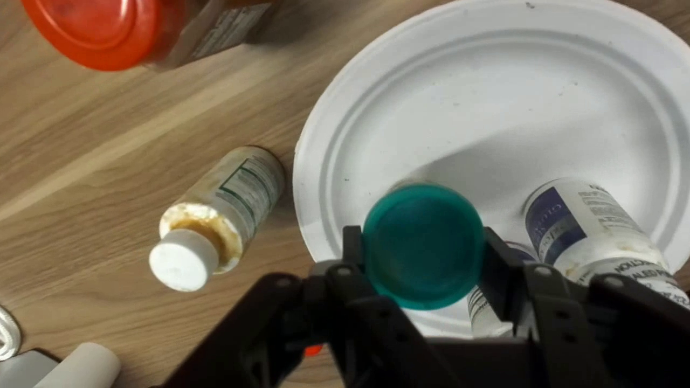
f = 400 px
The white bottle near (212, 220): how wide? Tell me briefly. It's about 40 millimeters across.
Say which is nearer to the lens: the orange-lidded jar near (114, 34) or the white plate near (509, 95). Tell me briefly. The orange-lidded jar is closer to the camera.
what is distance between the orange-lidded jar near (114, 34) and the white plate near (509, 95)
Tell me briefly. About 175 millimeters apart.
